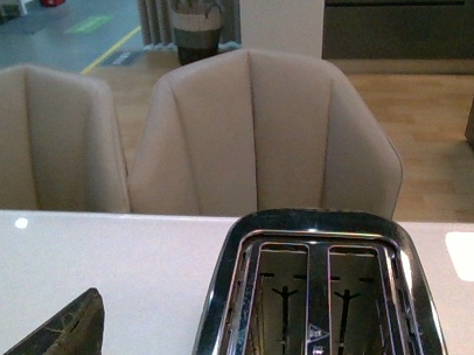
Depth of the toaster @ (320, 346) from the viewer?
Answer: roughly 0.287 m
How far vertically does the toaster @ (320, 346) sit from the gripper's forward line, in the gripper's own frame?
Answer: down: 0.150 m
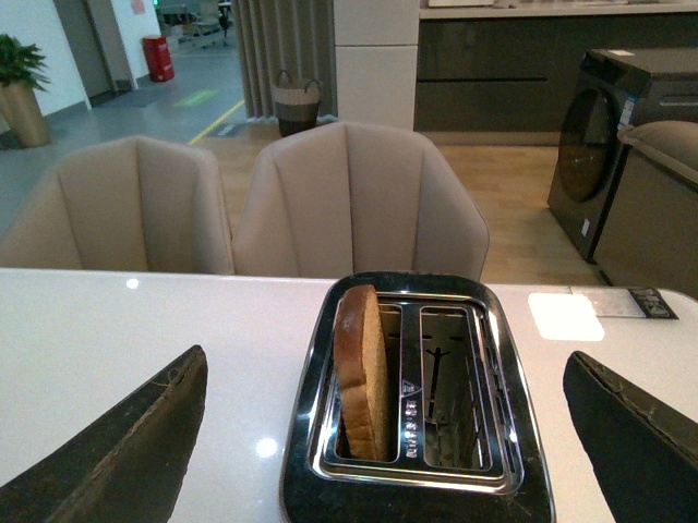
Depth of the bread @ (360, 369) from the viewer?
Answer: roughly 0.270 m
How far vertically does the bread @ (360, 369) sit from the gripper's forward line, in the gripper's own frame?
Answer: down: 0.121 m
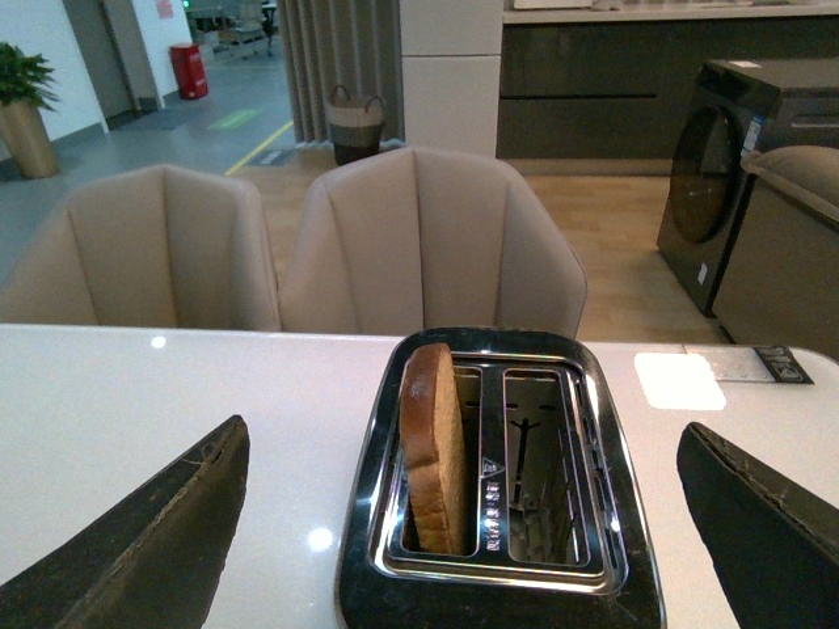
Depth of the brown bread slice @ (433, 439) from the viewer?
Answer: roughly 0.271 m
How far vertically does the brown bread slice @ (433, 439) sit from the gripper's forward line, in the gripper's own frame?
Answer: down: 0.120 m
